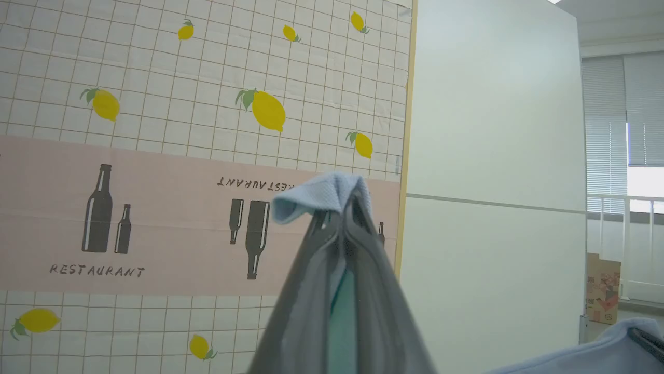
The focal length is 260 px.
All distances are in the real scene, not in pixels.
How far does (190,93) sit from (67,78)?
9.71 inches

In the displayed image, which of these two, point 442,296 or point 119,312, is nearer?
point 119,312

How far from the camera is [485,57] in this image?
1092 mm

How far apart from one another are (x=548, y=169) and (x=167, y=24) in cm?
158.0

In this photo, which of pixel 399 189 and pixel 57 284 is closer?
pixel 57 284

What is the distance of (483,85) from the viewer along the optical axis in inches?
42.56

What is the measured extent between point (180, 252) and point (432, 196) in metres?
0.847

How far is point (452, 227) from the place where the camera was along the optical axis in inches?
38.83

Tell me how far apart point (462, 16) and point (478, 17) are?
0.304ft

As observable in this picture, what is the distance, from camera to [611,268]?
1.929 metres

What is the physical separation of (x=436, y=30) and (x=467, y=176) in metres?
0.612

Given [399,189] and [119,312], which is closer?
[119,312]

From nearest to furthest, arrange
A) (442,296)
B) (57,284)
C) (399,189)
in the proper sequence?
(57,284)
(399,189)
(442,296)

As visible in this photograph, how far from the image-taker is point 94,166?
1.688ft

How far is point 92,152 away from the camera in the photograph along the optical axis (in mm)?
515

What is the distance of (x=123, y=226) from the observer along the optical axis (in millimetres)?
520

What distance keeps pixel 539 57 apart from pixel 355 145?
118.5 centimetres

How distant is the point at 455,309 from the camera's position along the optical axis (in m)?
0.958

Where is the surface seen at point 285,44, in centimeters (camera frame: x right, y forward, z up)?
(-12.0, 65.7, 34.9)

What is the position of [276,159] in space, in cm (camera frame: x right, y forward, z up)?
(-13.8, 63.4, 4.8)

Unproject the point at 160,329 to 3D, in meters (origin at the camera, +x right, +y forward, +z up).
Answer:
(-0.365, 0.521, -0.321)

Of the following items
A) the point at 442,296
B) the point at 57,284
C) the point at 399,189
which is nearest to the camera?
the point at 57,284

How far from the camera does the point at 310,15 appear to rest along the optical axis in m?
0.681
